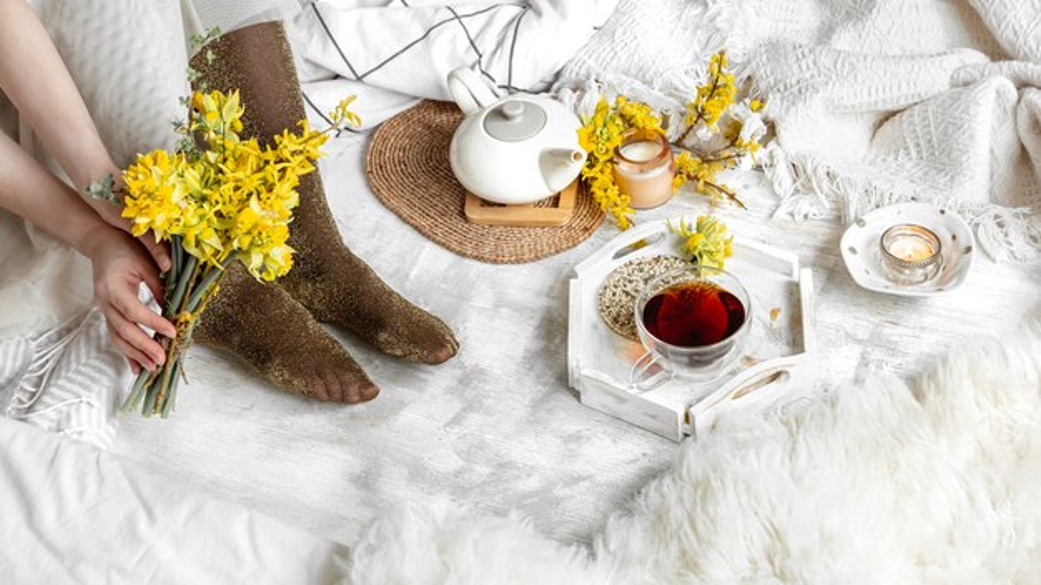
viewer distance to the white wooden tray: 1.79 m.
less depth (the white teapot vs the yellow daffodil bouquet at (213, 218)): The yellow daffodil bouquet.
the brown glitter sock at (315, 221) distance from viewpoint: 1.93 m.
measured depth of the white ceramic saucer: 1.93 m.
